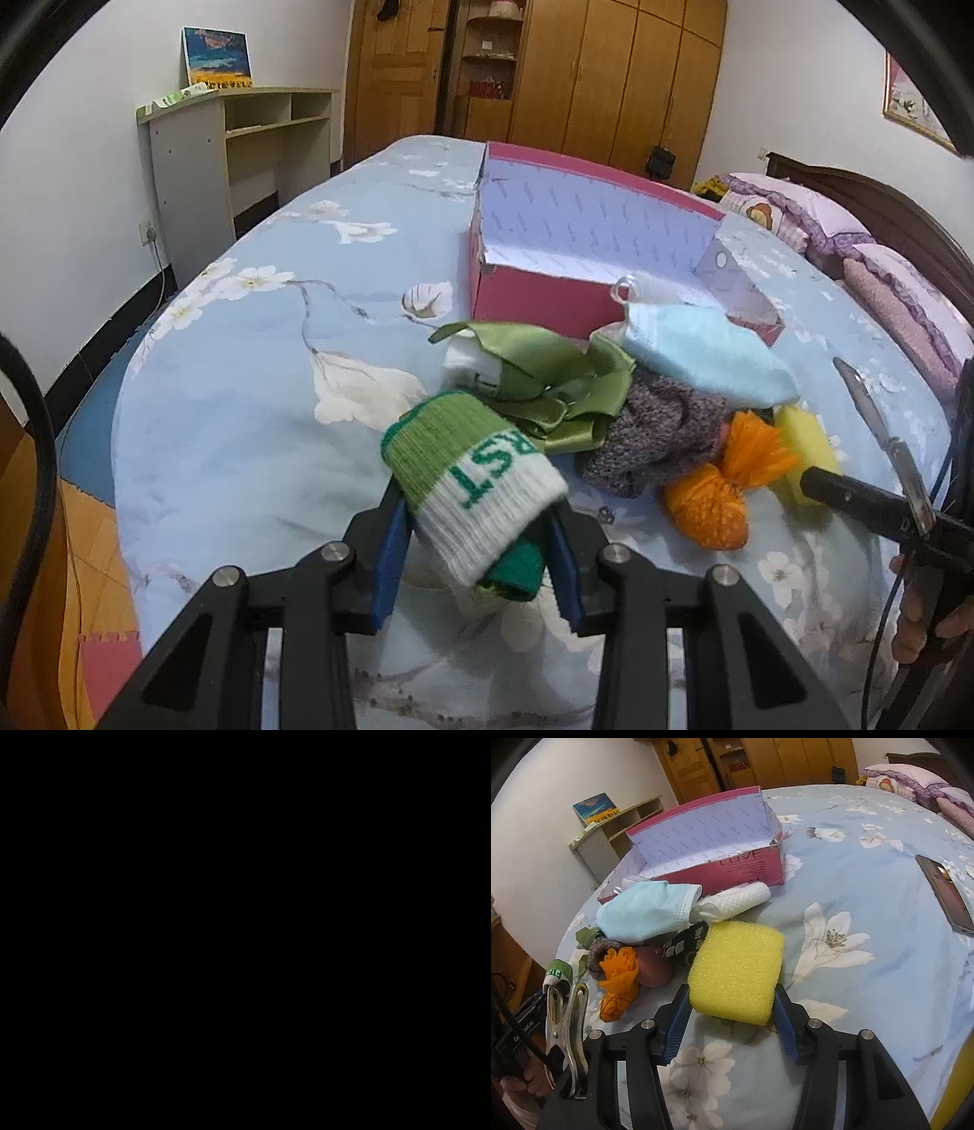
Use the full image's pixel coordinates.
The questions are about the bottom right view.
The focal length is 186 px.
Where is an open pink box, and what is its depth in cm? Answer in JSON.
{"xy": [750, 870], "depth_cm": 19.1}
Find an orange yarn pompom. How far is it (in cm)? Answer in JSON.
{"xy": [618, 979], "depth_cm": 12.0}
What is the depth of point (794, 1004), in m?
0.091
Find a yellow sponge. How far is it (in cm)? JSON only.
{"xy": [735, 967], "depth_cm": 11.8}
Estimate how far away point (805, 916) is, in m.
0.160
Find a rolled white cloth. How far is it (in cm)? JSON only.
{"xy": [735, 901], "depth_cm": 15.0}
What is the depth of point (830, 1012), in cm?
10.2
